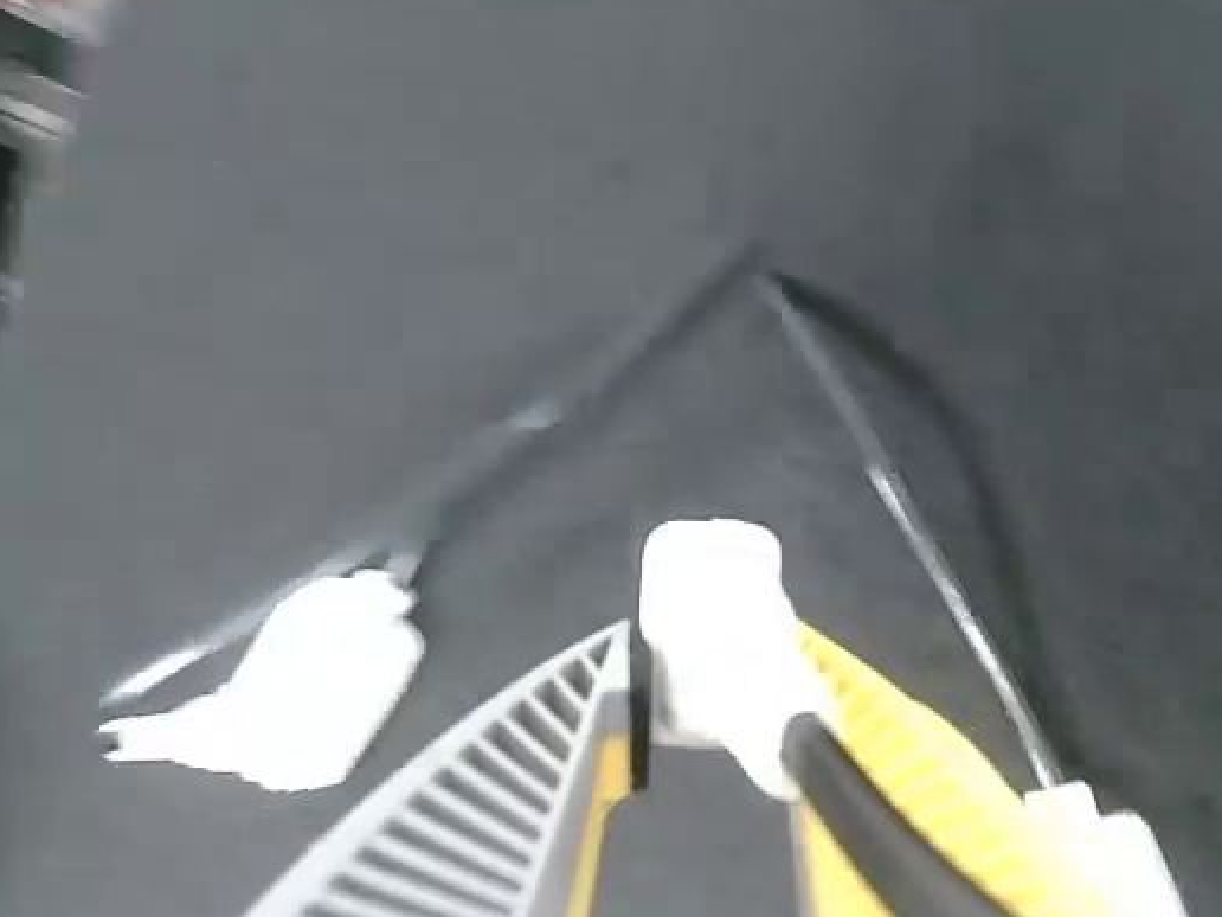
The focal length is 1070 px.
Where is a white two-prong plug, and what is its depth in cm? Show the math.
Pixel: (709, 581)
Edges: (657, 672), (804, 650)
Span in pixels = sqrt((804 - 657)^2 + (672 - 650)^2) = 149 px
Real span: about 1.8 cm
Distance from the camera = focal length * real span / span in pixels = 1070 * 1.8 / 149 = 12.9 cm
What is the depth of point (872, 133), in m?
0.248
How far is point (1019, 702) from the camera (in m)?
0.220
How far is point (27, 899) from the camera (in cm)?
32.8
